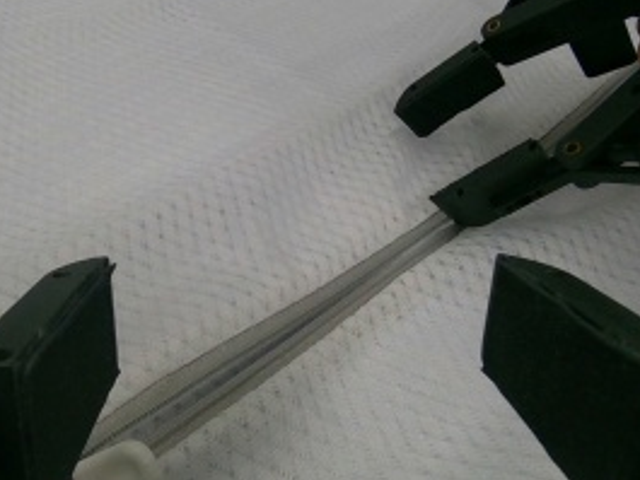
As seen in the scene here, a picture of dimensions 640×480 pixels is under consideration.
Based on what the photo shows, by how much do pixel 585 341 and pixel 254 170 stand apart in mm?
161

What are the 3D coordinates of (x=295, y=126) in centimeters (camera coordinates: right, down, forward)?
(-1.2, -5.2, 24.5)

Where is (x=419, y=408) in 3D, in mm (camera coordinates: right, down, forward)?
(29, 51, 162)

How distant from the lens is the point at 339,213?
0.692 ft

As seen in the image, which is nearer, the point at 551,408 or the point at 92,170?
the point at 551,408

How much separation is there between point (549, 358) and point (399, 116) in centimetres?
17.1

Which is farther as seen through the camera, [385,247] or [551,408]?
[385,247]

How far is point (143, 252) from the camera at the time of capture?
180mm

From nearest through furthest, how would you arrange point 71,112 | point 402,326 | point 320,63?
point 402,326, point 71,112, point 320,63

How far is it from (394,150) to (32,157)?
0.16 meters

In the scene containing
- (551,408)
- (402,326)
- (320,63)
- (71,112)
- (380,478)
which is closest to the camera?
(551,408)

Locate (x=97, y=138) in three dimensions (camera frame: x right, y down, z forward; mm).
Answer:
(-97, -44, 218)

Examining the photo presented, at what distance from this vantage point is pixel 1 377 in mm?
60

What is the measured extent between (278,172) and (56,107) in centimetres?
10.8

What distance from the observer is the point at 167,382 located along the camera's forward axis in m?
0.15

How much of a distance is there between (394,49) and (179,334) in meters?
0.22

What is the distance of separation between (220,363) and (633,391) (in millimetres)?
113

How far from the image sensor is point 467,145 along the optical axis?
0.829 ft

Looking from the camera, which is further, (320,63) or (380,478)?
(320,63)

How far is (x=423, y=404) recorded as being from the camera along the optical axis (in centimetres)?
16.4

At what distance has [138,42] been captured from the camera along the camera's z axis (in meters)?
0.27

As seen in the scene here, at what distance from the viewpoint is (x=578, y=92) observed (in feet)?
0.98

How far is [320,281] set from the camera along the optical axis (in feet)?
0.61
